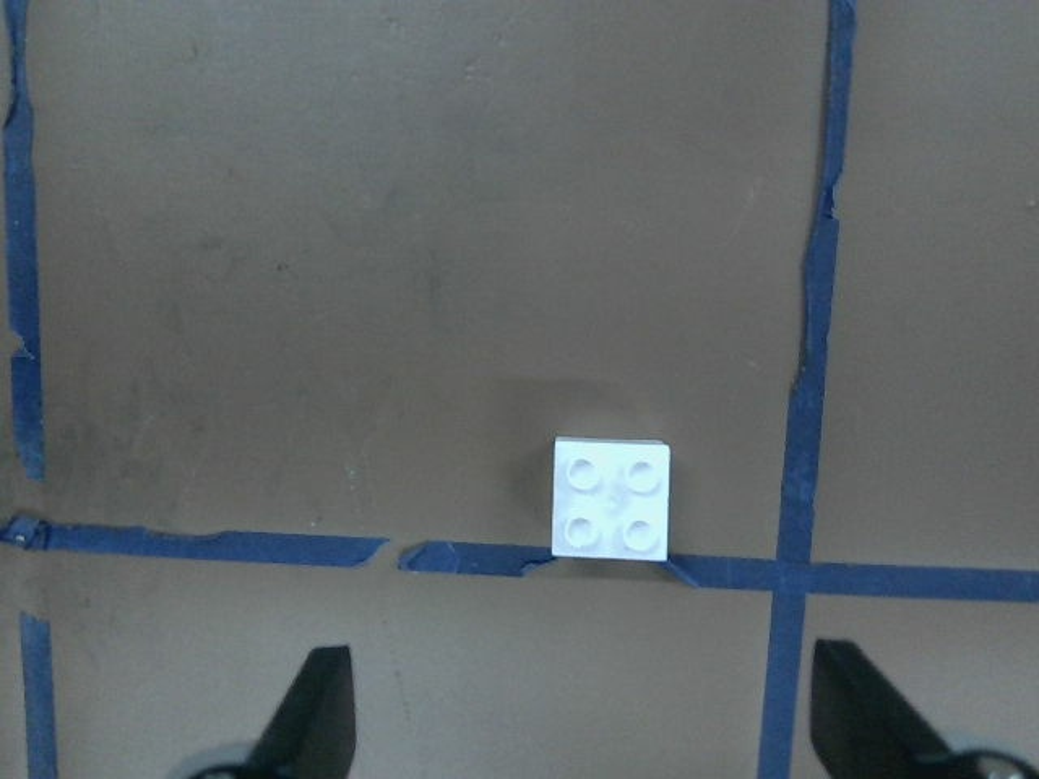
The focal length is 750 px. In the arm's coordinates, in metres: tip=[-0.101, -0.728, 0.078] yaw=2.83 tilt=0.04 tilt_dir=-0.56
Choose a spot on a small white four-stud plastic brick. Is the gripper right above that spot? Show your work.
Small white four-stud plastic brick: pixel (611, 486)
Going straight down, the gripper lands at: (572, 563)
Offset right in the picture ~ 0.011 m
Offset up in the picture ~ 0.029 m
Picture right, in the arm's axes = (cos(yaw), sin(yaw)) = (cos(2.83), sin(2.83)) = (-0.952, 0.307)
Picture up, in the arm's axes = (-sin(yaw), cos(yaw)) = (-0.307, -0.952)
Move = offset right * picture right + offset up * picture up = 0.011 * (-0.952, 0.307) + 0.029 * (-0.307, -0.952) = (-0.019, -0.024) m
Target = tip + move = (-0.101, -0.728) + (-0.019, -0.024) = (-0.120, -0.752) m
Length of the move = sqrt((-0.019)**2 + (-0.024)**2) = 0.031 m
Lined up (within 0.02 m)? 0.031 >= 0.02, so no
